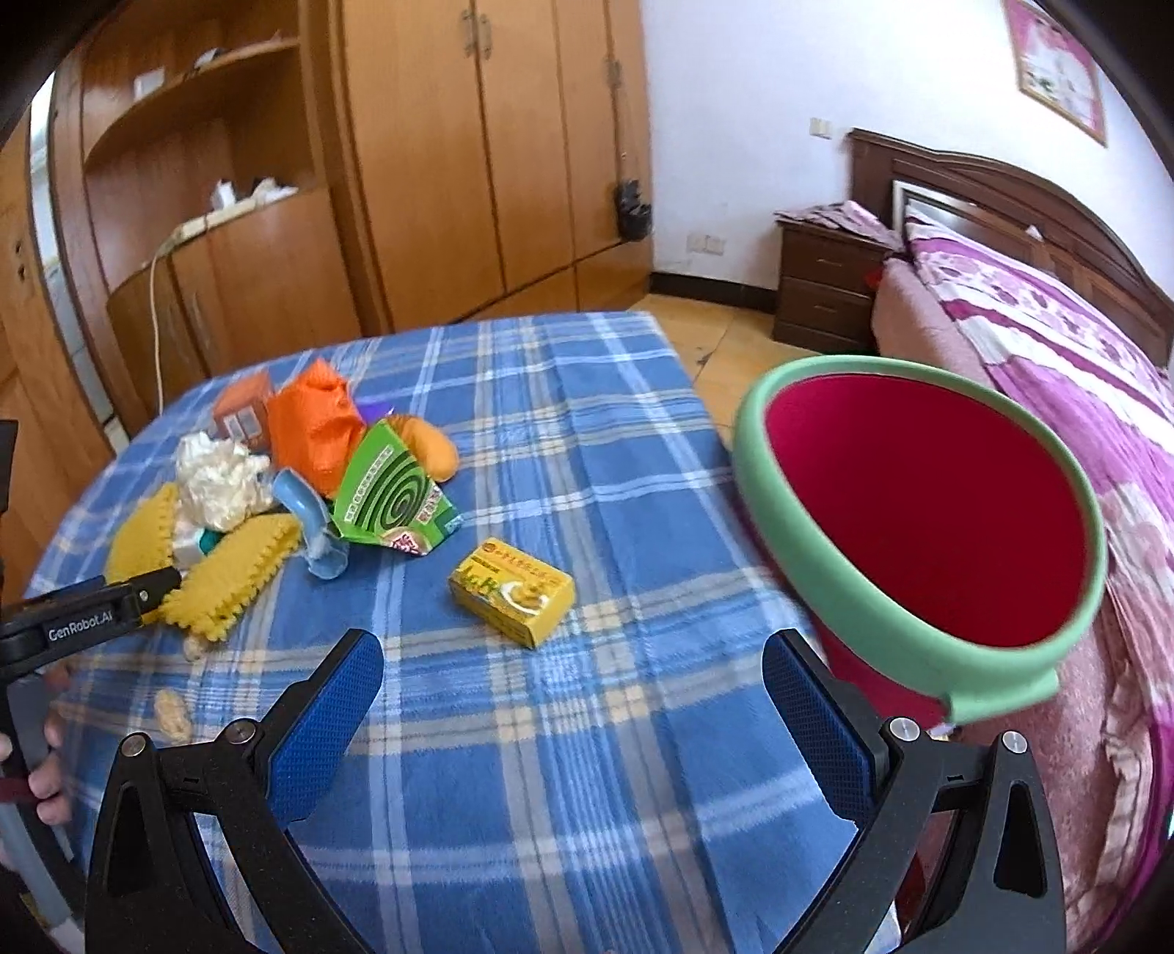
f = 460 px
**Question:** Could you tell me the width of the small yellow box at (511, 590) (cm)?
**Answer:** 3.1 centimetres

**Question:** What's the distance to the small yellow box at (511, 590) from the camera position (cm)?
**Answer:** 16.0 centimetres

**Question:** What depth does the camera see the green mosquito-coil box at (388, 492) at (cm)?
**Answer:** 20.3 centimetres

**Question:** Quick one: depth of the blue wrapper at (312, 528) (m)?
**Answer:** 0.204 metres

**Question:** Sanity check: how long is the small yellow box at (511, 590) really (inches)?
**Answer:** 1.7 inches

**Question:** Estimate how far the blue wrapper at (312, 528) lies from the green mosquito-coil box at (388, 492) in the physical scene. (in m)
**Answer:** 0.049 metres

